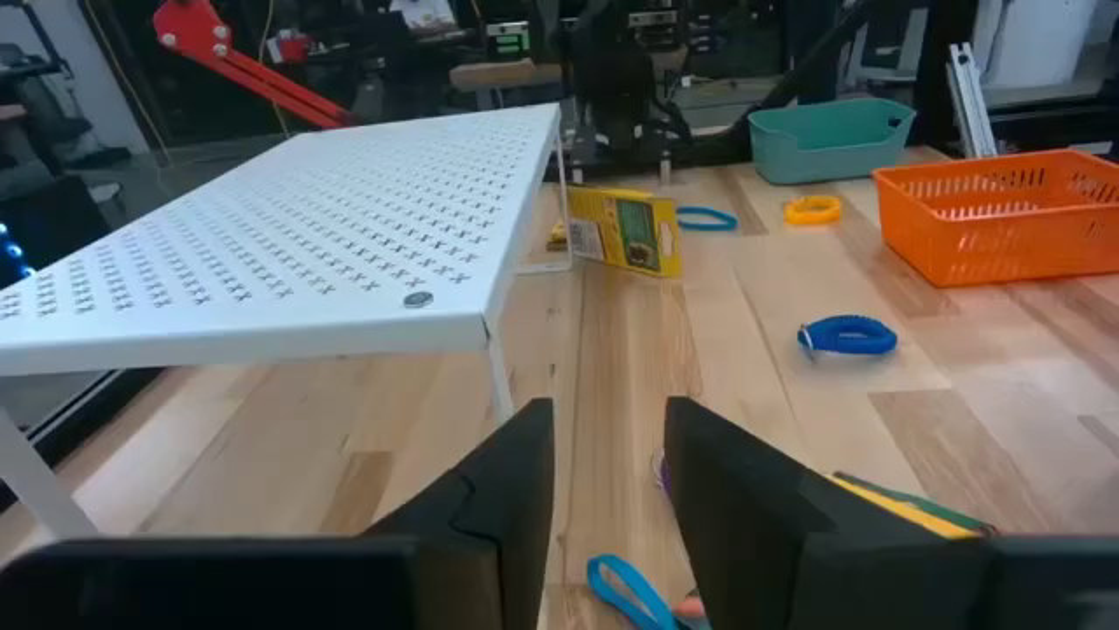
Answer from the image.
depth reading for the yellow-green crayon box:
469 millimeters.
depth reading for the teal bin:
632 millimeters.
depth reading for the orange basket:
356 millimeters.
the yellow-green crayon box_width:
66 millimeters.
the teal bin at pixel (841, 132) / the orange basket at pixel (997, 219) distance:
315 millimeters.
